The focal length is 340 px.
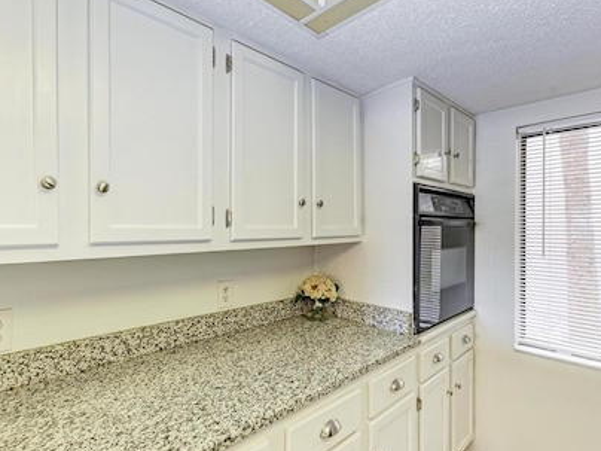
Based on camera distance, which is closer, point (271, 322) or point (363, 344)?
point (363, 344)

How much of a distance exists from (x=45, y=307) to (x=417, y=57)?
1.65m

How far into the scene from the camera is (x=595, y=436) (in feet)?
5.73

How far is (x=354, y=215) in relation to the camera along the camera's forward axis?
1.78m

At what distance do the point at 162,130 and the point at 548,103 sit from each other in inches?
78.0

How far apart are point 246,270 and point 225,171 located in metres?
0.59

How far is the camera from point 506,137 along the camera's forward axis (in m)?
2.02

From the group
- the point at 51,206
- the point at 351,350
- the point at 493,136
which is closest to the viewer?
the point at 51,206

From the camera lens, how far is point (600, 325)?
1.75 metres

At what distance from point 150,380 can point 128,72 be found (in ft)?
3.13

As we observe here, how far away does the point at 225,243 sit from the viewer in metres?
1.27

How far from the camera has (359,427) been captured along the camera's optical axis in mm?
1268

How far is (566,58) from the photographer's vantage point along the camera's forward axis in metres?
1.41

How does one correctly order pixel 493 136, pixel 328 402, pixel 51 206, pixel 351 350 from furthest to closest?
1. pixel 493 136
2. pixel 351 350
3. pixel 328 402
4. pixel 51 206

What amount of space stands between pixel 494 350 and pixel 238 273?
1.61 meters

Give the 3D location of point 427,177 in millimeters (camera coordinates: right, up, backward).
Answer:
(631, 238, -1716)

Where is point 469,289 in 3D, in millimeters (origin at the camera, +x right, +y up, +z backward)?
(1014, -385, -2077)

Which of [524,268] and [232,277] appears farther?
[524,268]

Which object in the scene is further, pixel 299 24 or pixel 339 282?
pixel 339 282

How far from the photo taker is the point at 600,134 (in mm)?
1751

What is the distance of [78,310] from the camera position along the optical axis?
3.80 feet

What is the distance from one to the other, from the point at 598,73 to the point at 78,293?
2326 mm

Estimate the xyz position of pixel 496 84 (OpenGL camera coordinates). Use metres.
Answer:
(0.95, 0.69, -1.67)
